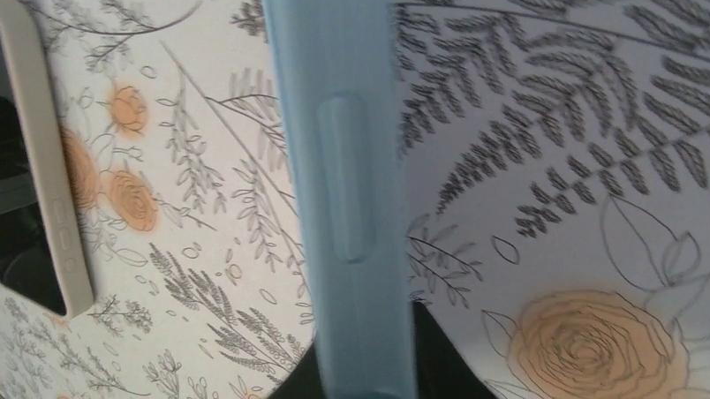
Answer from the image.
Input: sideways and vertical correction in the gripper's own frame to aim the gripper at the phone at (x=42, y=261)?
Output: left 16 cm, down 4 cm
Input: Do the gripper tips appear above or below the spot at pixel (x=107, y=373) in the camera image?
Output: above
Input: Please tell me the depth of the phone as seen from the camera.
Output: 18 cm
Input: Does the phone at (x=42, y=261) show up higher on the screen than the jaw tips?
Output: yes
